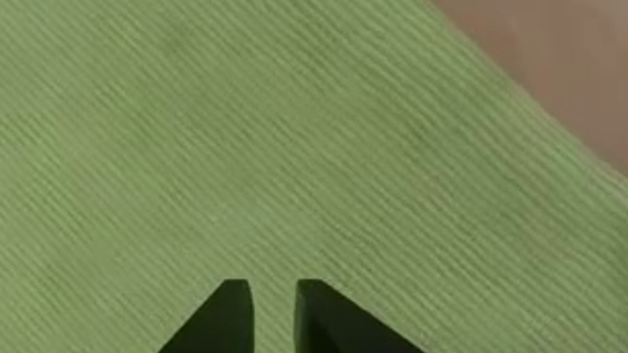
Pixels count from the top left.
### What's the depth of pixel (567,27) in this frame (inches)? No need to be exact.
6

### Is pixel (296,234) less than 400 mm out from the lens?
yes

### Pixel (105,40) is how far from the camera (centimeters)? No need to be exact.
16

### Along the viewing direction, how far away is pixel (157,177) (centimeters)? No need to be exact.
16

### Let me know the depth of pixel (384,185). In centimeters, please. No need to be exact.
16

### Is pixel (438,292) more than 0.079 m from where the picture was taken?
yes

